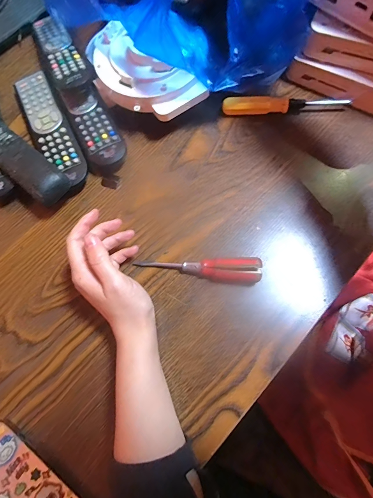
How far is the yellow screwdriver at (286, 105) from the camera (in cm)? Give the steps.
Edge pixels: (221, 105), (348, 105)
Real size across the view ≈ 16.3 cm
Size in pixels = 348 − 221 = 127 px
Focal length ≈ 290 px
Distance = focal length × real size ÷ size in pixels = 290 × 16.3 ÷ 127 = 37.2 cm
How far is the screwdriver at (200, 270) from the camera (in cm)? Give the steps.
Edge pixels: (134, 266), (262, 266)
Real size across the view ≈ 14.2 cm
Size in pixels = 262 − 134 = 128 px
Distance = focal length × real size ÷ size in pixels = 290 × 14.2 ÷ 128 = 32.2 cm
